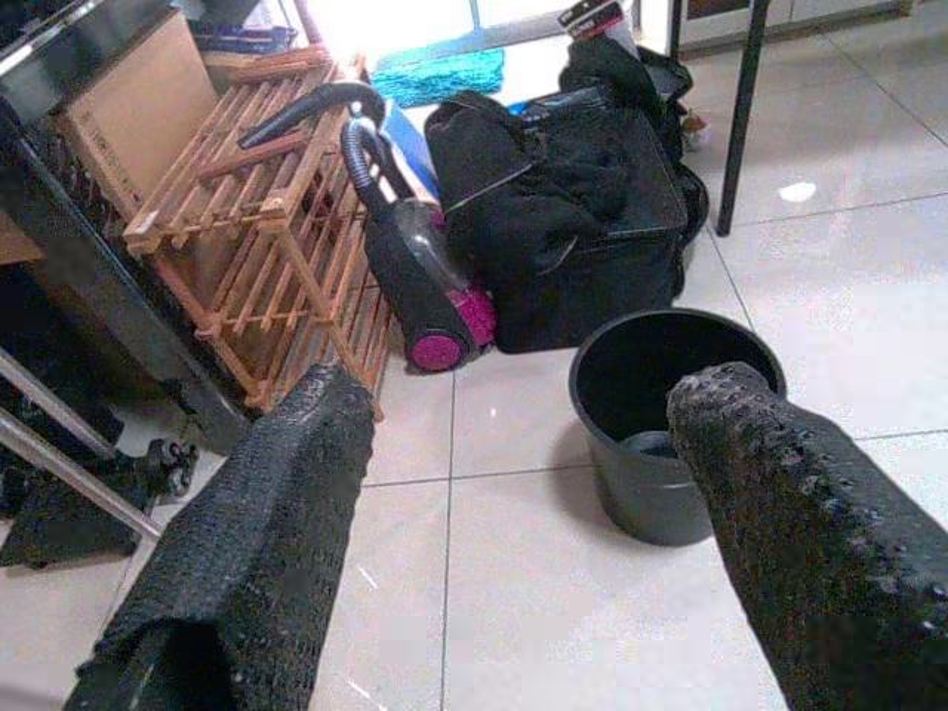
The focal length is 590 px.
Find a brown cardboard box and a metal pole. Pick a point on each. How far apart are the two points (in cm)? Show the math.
Brown cardboard box: at (139, 111), depth ≈ 90.0 cm
Metal pole: at (18, 437), depth ≈ 53.0 cm
Difference in the image plane ≈ 45.0 cm
Depth difference = 90.0 − 53.0 = 37.0 cm
Total distance = √(difference in the image plane² + depth difference²) = √(45.0² + 37.0²) = 58.3 cm
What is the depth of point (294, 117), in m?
0.902
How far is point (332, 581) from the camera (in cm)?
8.1
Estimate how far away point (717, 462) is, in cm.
8.8
